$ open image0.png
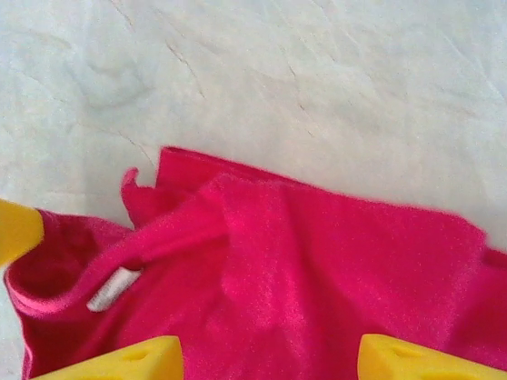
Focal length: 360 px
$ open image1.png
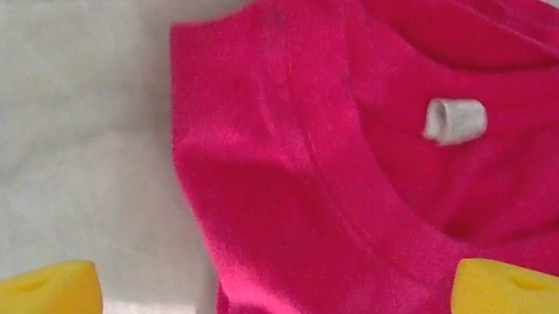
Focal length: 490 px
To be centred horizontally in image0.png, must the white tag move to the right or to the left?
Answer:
Right
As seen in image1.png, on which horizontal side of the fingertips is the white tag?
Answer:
Right
